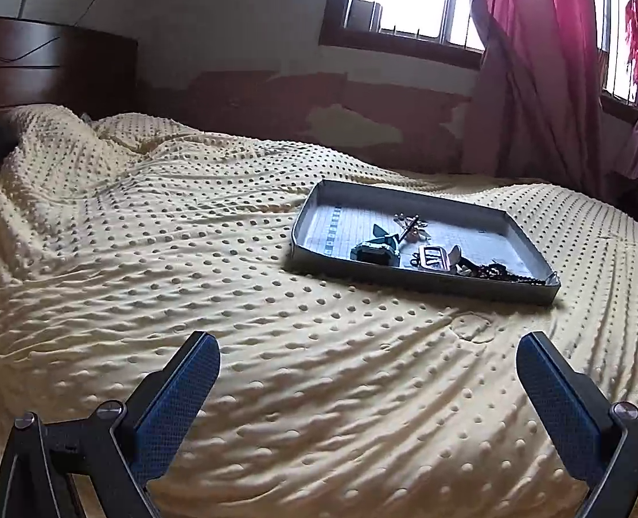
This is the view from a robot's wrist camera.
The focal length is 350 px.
Q1. From where the camera sits, does the spot at pixel (411,287) lie nearer than the spot at pixel (589,401)? Reply YES or NO.
A1. NO

Q2. distance camera the shallow grey metal tray at (423,284)
Report lengths in m. A rough figure will do.
A2. 0.39

Q3. Assess if the spot at pixel (428,177) is at a larger distance from the camera than the spot at pixel (195,401). Reply YES or NO.
A3. YES

Q4. What's the distance to the spot at pixel (448,486) from the camera position, in m? A rough figure will do.
A4. 0.18

Q5. Estimate how far from the lens the spot at pixel (537,66) is. Report lengths in m. A rough figure will do.
A5. 0.99

